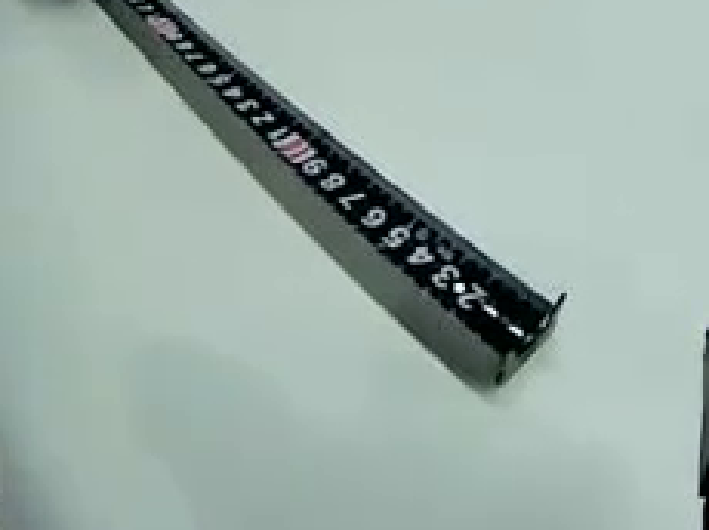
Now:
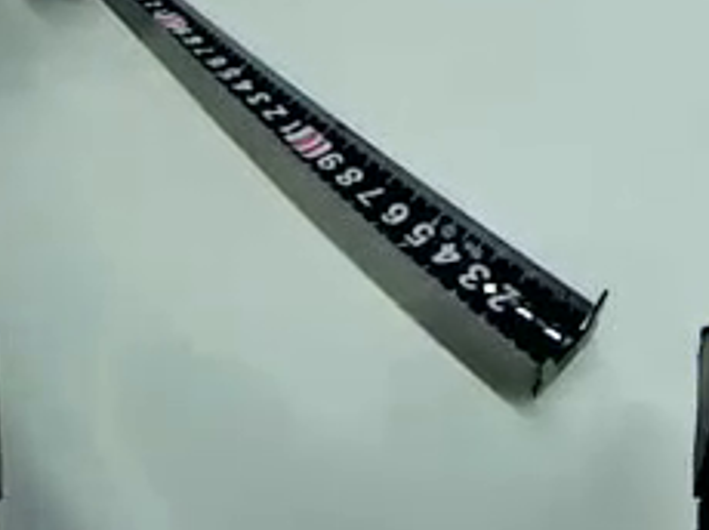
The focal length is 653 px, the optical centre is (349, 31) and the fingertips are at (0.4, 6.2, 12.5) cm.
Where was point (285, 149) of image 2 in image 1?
[272, 154]
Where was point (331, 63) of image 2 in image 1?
[315, 70]
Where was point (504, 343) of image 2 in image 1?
[471, 338]
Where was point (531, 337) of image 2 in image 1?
[496, 333]
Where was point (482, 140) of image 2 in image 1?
[455, 148]
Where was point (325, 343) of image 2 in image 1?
[309, 337]
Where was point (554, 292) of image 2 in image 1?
[517, 293]
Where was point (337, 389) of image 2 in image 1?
[320, 380]
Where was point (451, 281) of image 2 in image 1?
[425, 281]
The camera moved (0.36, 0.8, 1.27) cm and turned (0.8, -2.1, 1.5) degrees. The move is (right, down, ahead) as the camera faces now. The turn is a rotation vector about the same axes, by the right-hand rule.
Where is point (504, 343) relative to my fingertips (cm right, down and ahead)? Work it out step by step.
Same point in image 1: (471, 338)
Lens distortion: too large to triangulate
Depth by eye ~ 13.7 cm
Right of the camera ~ 3.6 cm
Down from the camera ~ 7.3 cm
Offset = (right, down, depth) - fingertips = (3.6, 7.3, 13.7) - (0.4, 6.2, 12.5) = (3.2, 1.1, 1.2) cm
Between the fingers? maybe
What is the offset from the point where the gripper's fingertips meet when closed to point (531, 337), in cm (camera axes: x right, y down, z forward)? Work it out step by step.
Same point in image 1: (496, 333)
Lens distortion: too large to triangulate
Depth by eye ~ 13.4 cm
Right of the camera ~ 4.2 cm
Down from the camera ~ 7.0 cm
Offset = (right, down, depth) - fingertips = (4.2, 7.0, 13.4) - (0.4, 6.2, 12.5) = (3.8, 0.8, 0.9) cm
Between the fingers? maybe
